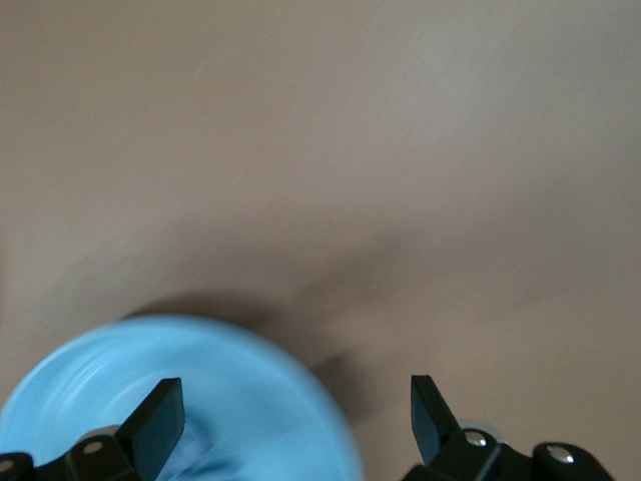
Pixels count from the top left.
Prompt: Quick one: depth of the plate seen at column 220, row 391? (Unit: centimeters) Leave out the unit.
Response: 21.5

Prompt: Move the end effector until it points at the plate seen at column 220, row 391 — how far in each direction, sideways and vertical? (Unit: centimeters)
Response: left: 4.5; down: 2.9

